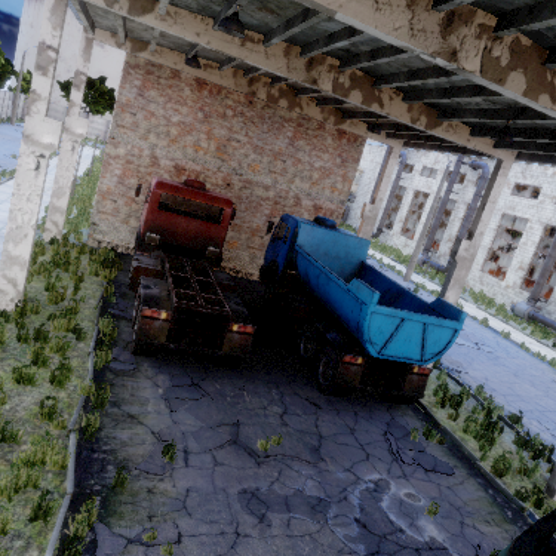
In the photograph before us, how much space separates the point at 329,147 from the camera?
2110 cm

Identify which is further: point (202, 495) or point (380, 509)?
point (380, 509)

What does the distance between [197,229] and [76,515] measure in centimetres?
1134

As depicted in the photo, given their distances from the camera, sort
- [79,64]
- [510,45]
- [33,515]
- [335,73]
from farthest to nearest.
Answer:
[79,64] > [335,73] > [510,45] > [33,515]

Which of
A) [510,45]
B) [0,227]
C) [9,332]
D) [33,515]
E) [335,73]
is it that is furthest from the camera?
[0,227]

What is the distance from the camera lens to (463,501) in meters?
9.85

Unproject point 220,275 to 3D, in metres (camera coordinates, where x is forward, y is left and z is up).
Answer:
(15.55, 1.86, 0.11)

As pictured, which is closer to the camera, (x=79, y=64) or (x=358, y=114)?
(x=79, y=64)

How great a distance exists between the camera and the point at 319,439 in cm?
1056

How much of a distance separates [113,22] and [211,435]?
13.2m

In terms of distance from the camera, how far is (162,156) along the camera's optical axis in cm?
1932

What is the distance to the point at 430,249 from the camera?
4620 centimetres

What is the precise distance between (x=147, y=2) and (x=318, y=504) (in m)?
11.2

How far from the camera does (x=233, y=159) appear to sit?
20121mm

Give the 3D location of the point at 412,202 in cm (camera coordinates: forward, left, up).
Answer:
(5187, -1496, 838)

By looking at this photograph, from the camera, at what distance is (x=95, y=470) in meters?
7.75

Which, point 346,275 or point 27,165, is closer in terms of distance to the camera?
point 27,165

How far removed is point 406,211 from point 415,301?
39613mm

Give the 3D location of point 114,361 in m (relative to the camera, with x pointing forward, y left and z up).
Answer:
(11.27, 3.81, -1.94)

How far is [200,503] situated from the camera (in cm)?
772

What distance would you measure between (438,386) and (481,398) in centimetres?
185

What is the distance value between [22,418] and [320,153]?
53.4 ft

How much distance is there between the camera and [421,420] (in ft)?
42.6
